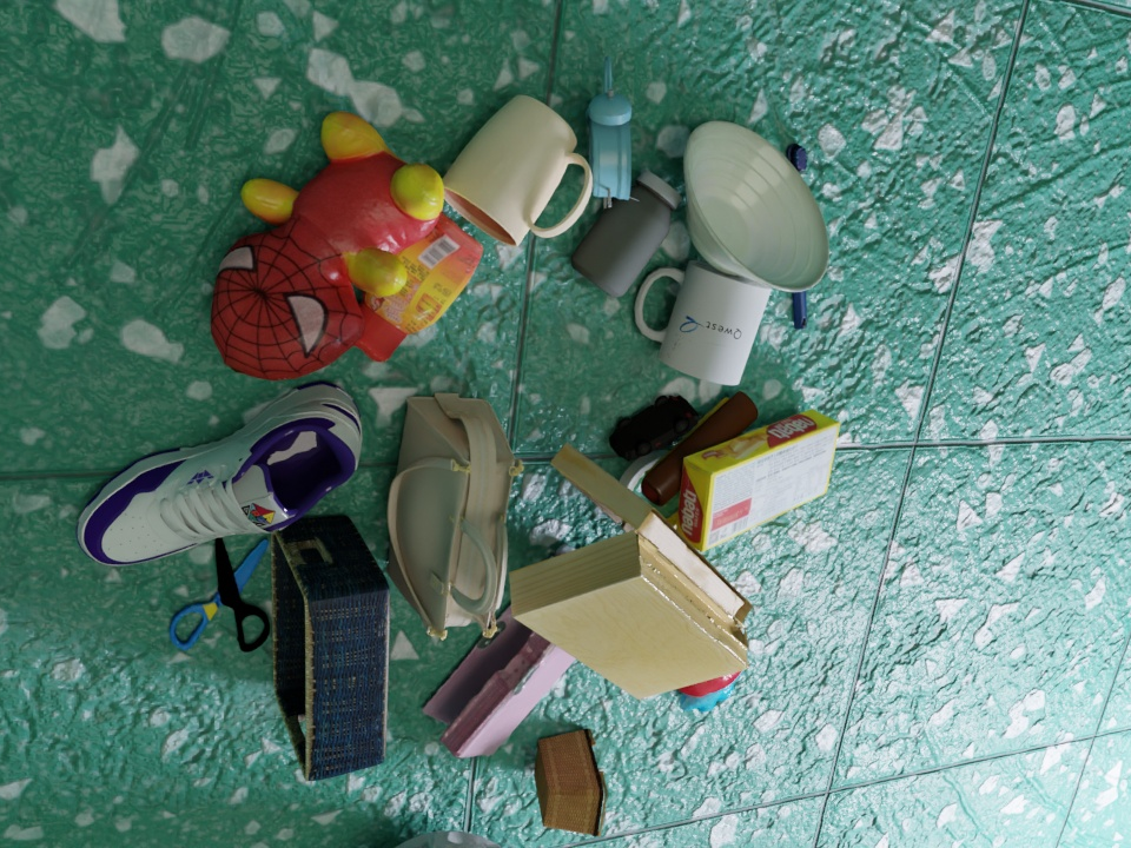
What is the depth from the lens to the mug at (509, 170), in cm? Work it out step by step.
Edge pixels: (569, 125), (482, 230)
Real size across the view ≈ 11.3 cm
Apparent size = √((569 − 482)² + (230 − 125)²) = 136 px
Focal length ≈ 1080 px
Distance from the camera = focal length × real size / apparent size = 1080 × 11.3 / 136 = 89.7 cm
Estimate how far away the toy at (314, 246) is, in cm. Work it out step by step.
Edge pixels: (387, 145), (231, 369)
Real size across the view ≈ 21.2 cm
Apparent size = √((387 − 231)² + (369 − 145)²) = 273 px
Distance from the camera = focal length × real size / apparent size = 1080 × 21.2 / 273 = 83.9 cm
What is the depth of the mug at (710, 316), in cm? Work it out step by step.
Edge pixels: (635, 297), (754, 340)
Real size across the view ≈ 12.1 cm
Apparent size = √((754 − 635)² + (340 − 297)²) = 127 px
Distance from the camera = focal length × real size / apparent size = 1080 × 12.1 / 127 = 102.9 cm
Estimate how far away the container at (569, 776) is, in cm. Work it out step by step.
Edge pixels: (560, 733), (578, 833)
Real size across the view ≈ 11.0 cm
Apparent size = √((578 − 560)² + (833 − 733)²) = 102 px
Distance from the camera = focal length × real size / apparent size = 1080 × 11.0 / 102 = 116.5 cm
